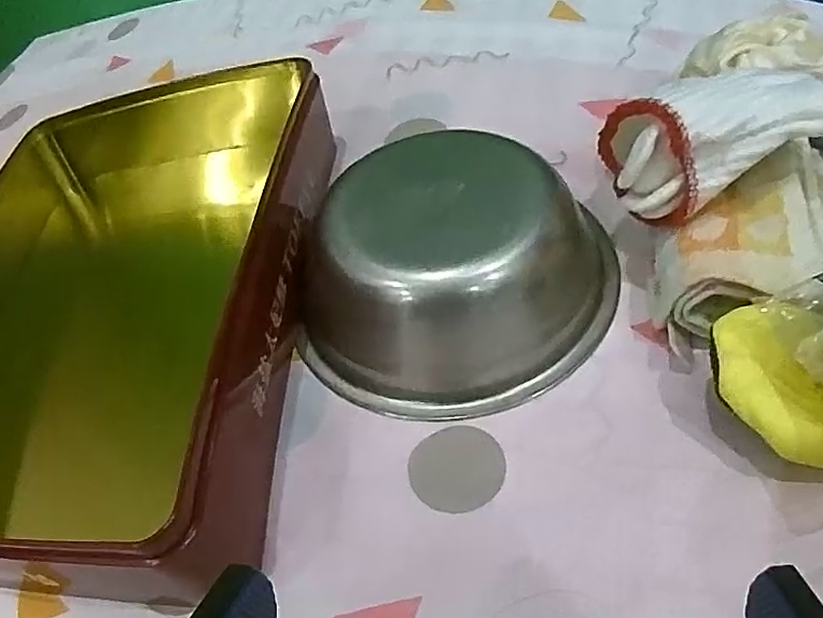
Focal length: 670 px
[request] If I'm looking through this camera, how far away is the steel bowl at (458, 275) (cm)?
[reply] 20.7
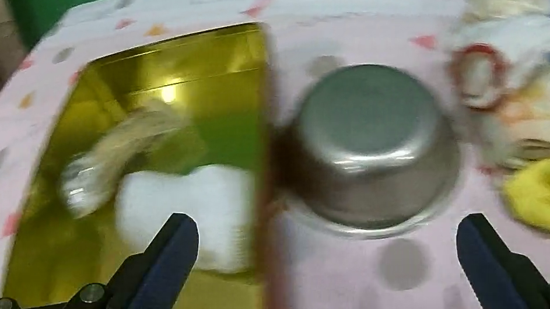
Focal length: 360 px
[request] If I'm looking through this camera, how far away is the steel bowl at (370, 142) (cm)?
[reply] 19.6
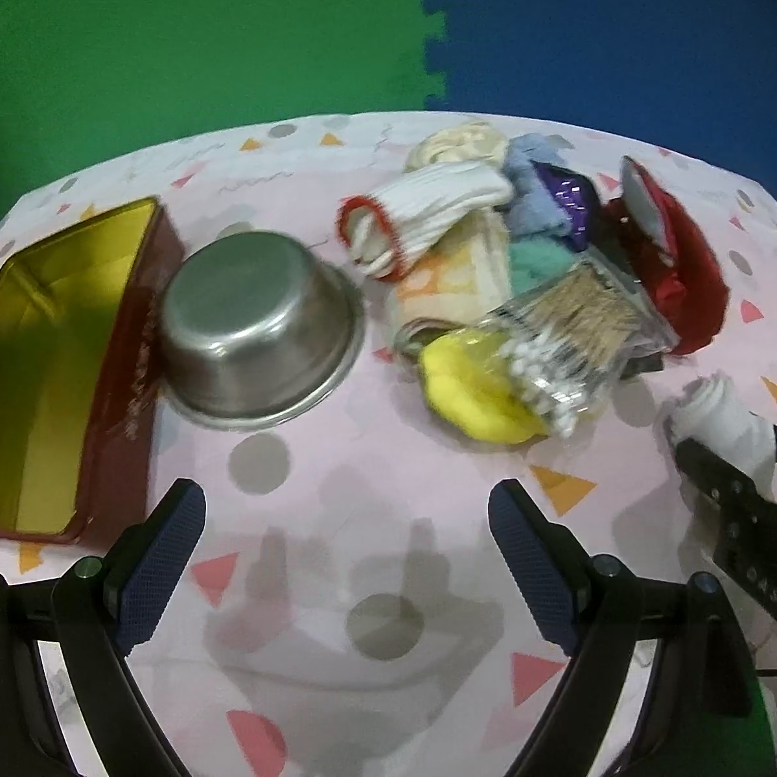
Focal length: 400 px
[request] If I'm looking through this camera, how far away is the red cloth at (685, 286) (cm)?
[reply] 15.3
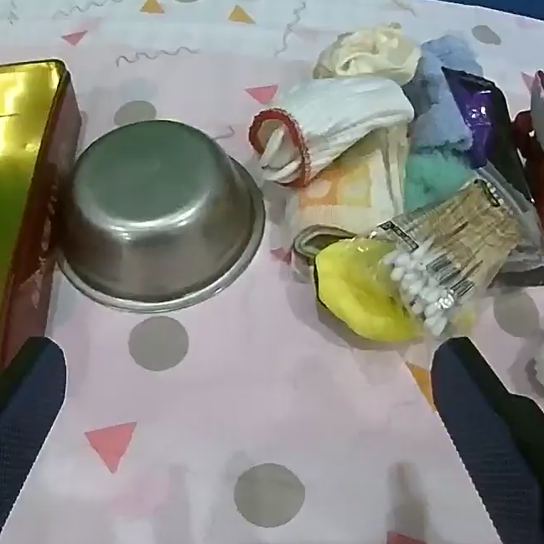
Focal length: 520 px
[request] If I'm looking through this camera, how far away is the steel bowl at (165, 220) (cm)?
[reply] 26.1
